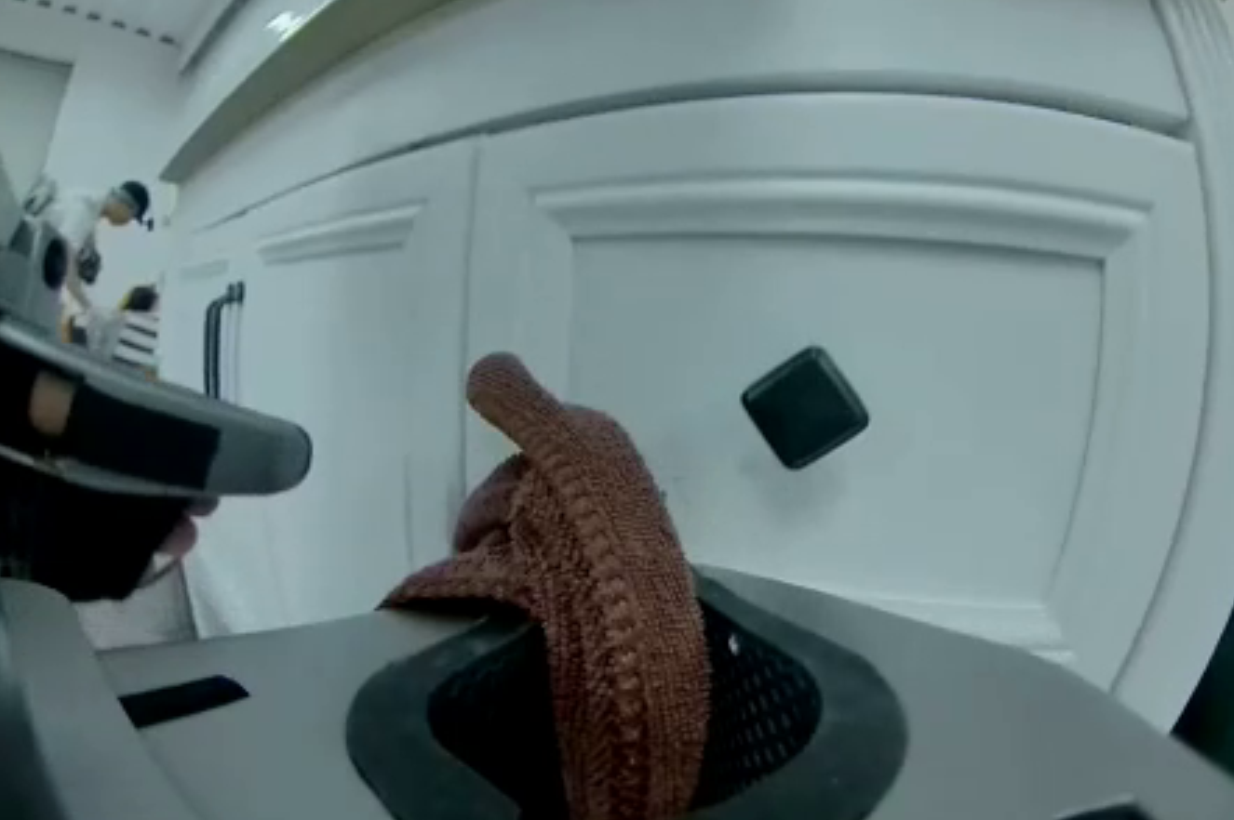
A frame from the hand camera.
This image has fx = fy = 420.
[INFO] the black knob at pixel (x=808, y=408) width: 0.029 metres.
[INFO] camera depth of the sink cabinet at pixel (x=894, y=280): 0.117 metres.
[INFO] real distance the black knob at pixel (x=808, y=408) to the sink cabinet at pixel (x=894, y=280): 0.050 metres.
